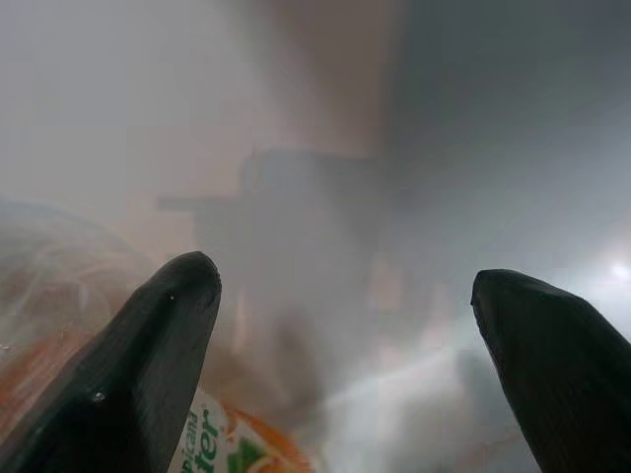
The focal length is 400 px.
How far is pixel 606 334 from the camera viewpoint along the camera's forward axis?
0.219 ft

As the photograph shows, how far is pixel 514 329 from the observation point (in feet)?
0.274

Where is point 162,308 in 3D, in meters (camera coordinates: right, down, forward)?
(-0.028, 0.013, 0.071)

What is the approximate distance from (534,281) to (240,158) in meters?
0.095

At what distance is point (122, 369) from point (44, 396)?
0.012m

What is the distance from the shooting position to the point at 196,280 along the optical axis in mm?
86

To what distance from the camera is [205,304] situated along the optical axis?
3.44 inches

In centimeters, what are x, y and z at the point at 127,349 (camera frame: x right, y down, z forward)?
(-3.0, 1.7, 6.2)

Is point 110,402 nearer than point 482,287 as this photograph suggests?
Yes

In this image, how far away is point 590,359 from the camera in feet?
0.213

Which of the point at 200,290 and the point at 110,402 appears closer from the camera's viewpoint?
the point at 110,402

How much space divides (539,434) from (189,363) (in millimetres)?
68

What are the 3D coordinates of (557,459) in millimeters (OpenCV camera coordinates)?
(42, 39, 70)

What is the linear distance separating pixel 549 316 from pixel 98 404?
0.077m

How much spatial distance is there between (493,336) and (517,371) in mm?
11

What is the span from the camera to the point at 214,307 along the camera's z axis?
0.313 feet

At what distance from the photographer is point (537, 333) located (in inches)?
3.01

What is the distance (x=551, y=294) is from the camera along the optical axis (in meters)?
0.077

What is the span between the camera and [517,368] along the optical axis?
0.082 m

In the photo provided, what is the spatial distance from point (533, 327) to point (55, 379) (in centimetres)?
8.3
